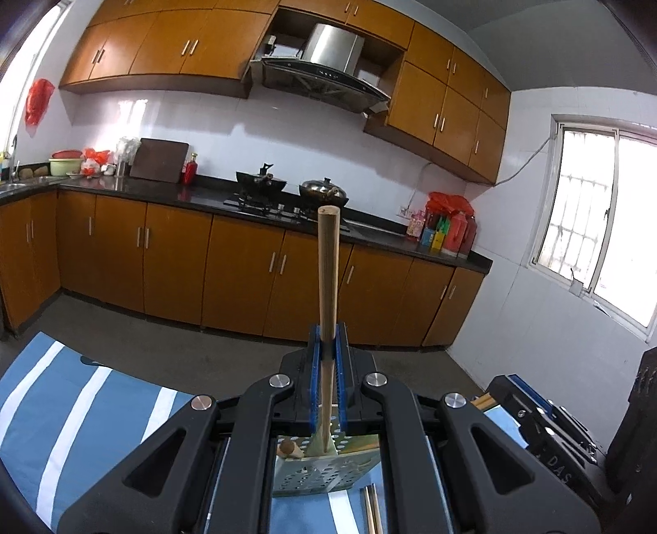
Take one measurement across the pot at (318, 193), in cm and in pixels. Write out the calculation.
True size ≈ 27.5 cm
Edge pixels: (299, 192), (345, 192)
Size in pixels = 345 − 299 = 46 px
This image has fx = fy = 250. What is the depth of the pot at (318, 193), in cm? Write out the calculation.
Distance = focal length × true size / size in pixels = 250 × 27.5 / 46 = 149.5 cm
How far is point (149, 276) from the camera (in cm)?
114.8
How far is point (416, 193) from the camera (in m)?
1.958
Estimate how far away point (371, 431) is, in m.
0.066
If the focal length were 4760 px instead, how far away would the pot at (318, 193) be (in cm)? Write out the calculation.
Distance = focal length × true size / size in pixels = 4760 × 27.5 / 46 = 2845.7 cm
